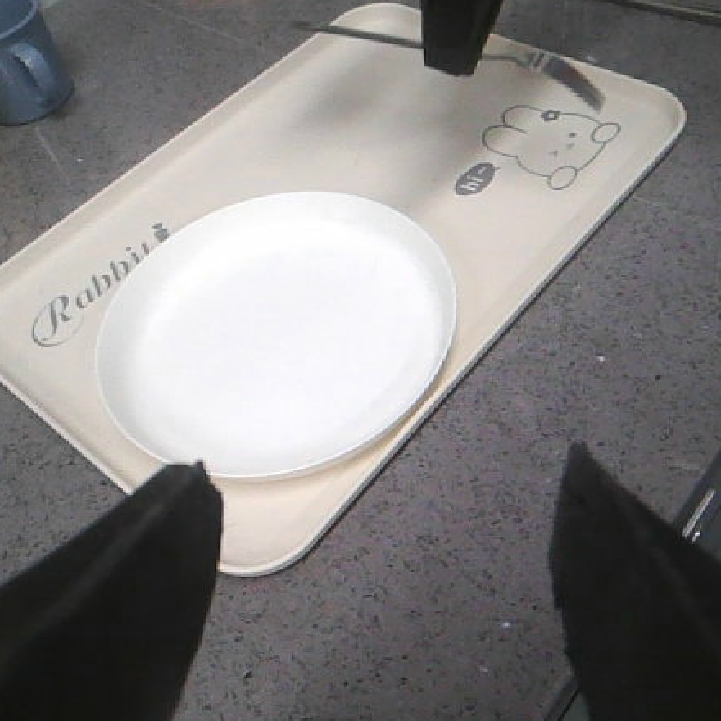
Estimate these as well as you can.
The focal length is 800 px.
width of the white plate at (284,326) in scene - 181 mm
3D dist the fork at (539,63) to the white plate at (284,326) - 262 mm
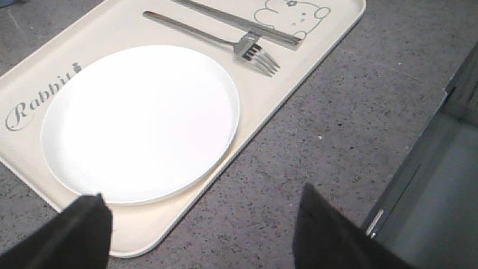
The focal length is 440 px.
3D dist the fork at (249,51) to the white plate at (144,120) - 126 mm
